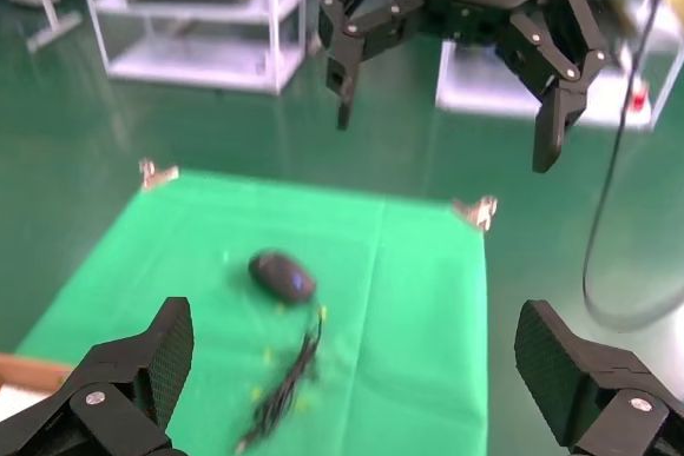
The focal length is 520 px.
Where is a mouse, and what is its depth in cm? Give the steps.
Position in the image: (281, 277)
Edges: (255, 256), (311, 297)
Size in the image = sqrt((311 - 255)^2 + (297 - 256)^2) = 69 px
Actual size ≈ 9.0 cm
Distance from the camera = focal length * actual size / size in the image = 520 * 9.0 / 69 = 67.8 cm
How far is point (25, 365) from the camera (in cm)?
55.6
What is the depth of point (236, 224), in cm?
74.6
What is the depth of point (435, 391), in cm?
57.1
